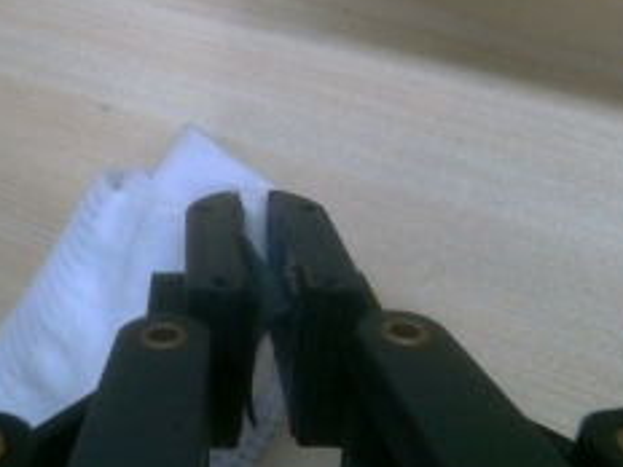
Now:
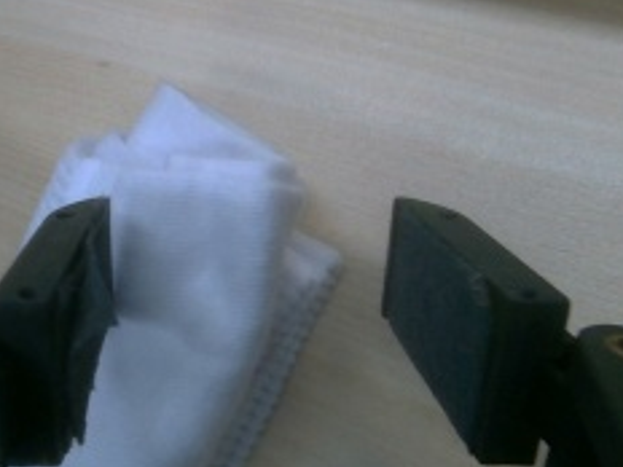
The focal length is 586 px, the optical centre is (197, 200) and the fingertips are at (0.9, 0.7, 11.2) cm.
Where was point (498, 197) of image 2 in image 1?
[470, 245]
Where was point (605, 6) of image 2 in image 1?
[564, 77]
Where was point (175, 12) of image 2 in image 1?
[176, 62]
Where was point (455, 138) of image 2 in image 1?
[432, 189]
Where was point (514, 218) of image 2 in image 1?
[485, 265]
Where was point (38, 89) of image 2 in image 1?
[41, 129]
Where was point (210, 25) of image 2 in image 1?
[208, 76]
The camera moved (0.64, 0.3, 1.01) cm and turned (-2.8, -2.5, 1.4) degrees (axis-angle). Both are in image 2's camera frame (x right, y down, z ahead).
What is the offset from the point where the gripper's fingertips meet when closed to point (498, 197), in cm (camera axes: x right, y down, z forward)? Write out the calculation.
Same point in image 1: (470, 245)
Lens distortion: small
Corrected for the turn = (470, 245) rotated by (2.8, 2.5, -1.4) degrees = (502, 210)
Parallax in y = 210 − 197 = 13 px
Pixels from centre = 210 − 200 = 10 px
Depth = (focal length × move down − pixels from centre × move ahead) ÷ parallax = (586 × 0.3 − 10 × 1.01) ÷ 13 = (175.8 − 10.1) ÷ 13 = 165.7 ÷ 13 = 12.7 cm
Right of the camera = (x − centre x) × depth ÷ focal length = (498 − 197) × 12.7 ÷ 586 = 6.5 cm
Down from the camera = (y − centre y) × depth ÷ focal length = (197 − 200) × 12.7 ÷ 586 = -0.1 cm
Offset = (right, down, depth) − fingertips = (6.5, -0.1, 12.7) − (0.9, 0.7, 11.2) = (5.6, -0.8, 1.5) cm
Between the fingers? no
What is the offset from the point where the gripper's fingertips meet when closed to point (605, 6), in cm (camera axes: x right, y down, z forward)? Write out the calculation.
Same point in image 1: (564, 77)
Lens distortion: small
Corrected for the turn = (564, 77) rotated by (2.8, 2.5, -1.4) degrees = (602, 33)
Parallax in y = 33 − 6 = 27 px
Pixels from centre = 33 − 200 = -167 px
Depth = (focal length × move down − pixels from centre × move ahead) ÷ parallax = (586 × 0.3 − (-167) × 1.01) ÷ 27 = (175.8 − (-168.67)) ÷ 27 = 344.47 ÷ 27 = 12.8 cm
Right of the camera = (x − centre x) × depth ÷ focal length = (605 − 197) × 12.8 ÷ 586 = 8.9 cm
Down from the camera = (y − centre y) × depth ÷ focal length = (6 − 200) × 12.8 ÷ 586 = -4.2 cm
Offset = (right, down, depth) − fingertips = (8.9, -4.2, 12.8) − (0.9, 0.7, 11.2) = (8.0, -4.9, 1.6) cm
Between the fingers? no
